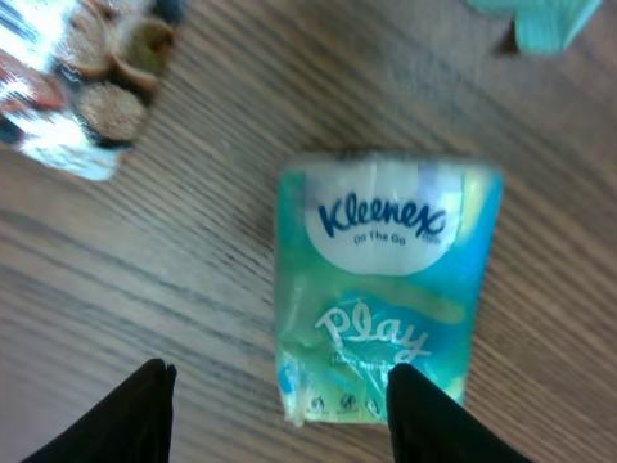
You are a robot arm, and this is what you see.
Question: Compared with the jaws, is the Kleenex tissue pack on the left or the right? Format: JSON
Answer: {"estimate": "right"}

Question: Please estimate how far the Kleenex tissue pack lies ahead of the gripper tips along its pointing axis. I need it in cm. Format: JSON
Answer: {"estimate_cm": 2.6}

